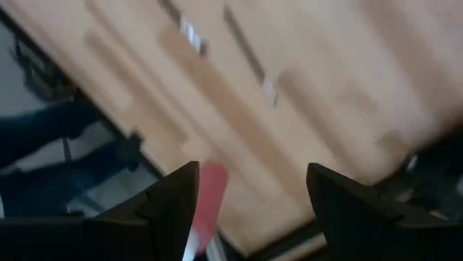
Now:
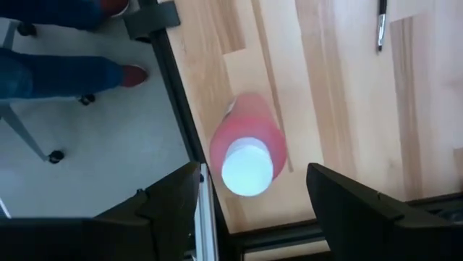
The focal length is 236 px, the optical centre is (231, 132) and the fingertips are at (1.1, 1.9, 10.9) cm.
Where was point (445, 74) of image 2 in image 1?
[333, 94]
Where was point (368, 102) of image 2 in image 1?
[287, 134]
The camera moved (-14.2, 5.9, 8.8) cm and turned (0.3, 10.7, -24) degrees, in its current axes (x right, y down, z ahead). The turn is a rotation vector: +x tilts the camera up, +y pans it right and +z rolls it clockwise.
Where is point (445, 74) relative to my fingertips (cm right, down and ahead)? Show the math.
Match in image 1: (333, 94)
Lens distortion: small
Without the rotation = (333, 94) rotated by (-0.3, -10.7, 24) degrees = (291, 131)
Shift in x = 291 - 445 = -154 px
Pixels from centre = 291 - 231 = 60 px
Depth = (focal length * move right - pixels from centre * move ahead) / shift = (236 * (-14.2) - 60 * 8.8) / (-154) = (-3351.2 - 528) / (-154) = -3879.2 / (-154) = 25.2 cm
Right of the camera = (x - centre x) * depth / focal length = (445 - 231) * 25.2 / 236 = 22.9 cm
Down from the camera = (y - centre y) * depth / focal length = (74 - 132) * 25.2 / 236 = -6.2 cm
From the fingertips = (right, down, depth) - fingertips = (22.9, -6.2, 25.2) - (1.1, 1.9, 10.9) = (21.8, -8.1, 14.3) cm
Between the fingers? no
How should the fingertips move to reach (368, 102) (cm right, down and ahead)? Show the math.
Match in image 1: (287, 134)
Lens distortion: small
Without the rotation = (287, 134) rotated by (-0.3, -10.7, 24) degrees = (237, 148)
Shift in x = 237 - 368 = -131 px
Pixels from centre = 237 - 231 = 6 px
Depth = (focal length * move right - pixels from centre * move ahead) / shift = (236 * (-14.2) - 6 * 8.8) / (-131) = (-3351.2 - 52.8) / (-131) = -3404 / (-131) = 26.0 cm
Right of the camera = (x - centre x) * depth / focal length = (368 - 231) * 26.0 / 236 = 15.1 cm
Down from the camera = (y - centre y) * depth / focal length = (102 - 132) * 26.0 / 236 = -3.3 cm
From the fingertips = (right, down, depth) - fingertips = (15.1, -3.3, 26.0) - (1.1, 1.9, 10.9) = (14.0, -5.2, 15.1) cm
Between the fingers? no
